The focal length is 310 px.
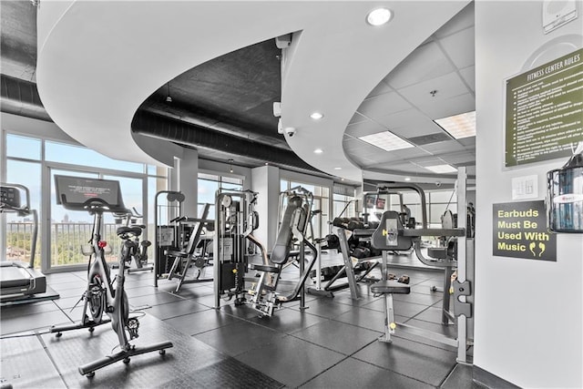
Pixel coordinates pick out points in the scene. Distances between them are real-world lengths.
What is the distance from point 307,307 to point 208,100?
4.10 meters

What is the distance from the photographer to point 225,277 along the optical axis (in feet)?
15.0

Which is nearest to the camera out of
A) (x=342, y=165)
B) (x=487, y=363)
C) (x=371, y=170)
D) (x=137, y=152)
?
(x=487, y=363)

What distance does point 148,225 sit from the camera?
9047 mm

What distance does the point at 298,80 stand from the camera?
375 centimetres

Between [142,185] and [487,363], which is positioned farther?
[142,185]

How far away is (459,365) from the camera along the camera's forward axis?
2.60 m

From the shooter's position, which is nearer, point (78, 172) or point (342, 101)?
point (342, 101)

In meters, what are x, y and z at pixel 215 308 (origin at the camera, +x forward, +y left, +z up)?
(4.32, 1.07, -1.60)

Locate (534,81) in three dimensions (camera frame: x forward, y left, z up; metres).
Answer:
(1.99, -1.57, 0.73)

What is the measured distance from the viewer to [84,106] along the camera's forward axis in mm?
4535

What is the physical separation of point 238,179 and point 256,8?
31.4ft

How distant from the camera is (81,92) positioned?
410 centimetres

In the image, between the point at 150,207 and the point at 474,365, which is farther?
the point at 150,207

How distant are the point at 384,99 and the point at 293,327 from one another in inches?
138

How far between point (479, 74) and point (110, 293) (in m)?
3.66

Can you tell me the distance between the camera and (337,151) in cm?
713

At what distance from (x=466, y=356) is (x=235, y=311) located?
2764 mm

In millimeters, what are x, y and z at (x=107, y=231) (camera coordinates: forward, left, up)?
(8484, 5053, -1028)

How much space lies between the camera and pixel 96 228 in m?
3.25

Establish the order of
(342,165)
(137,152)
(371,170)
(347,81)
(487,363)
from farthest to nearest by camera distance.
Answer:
(371,170), (342,165), (137,152), (347,81), (487,363)

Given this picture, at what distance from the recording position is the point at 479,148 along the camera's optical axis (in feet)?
7.65

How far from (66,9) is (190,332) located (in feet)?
10.8
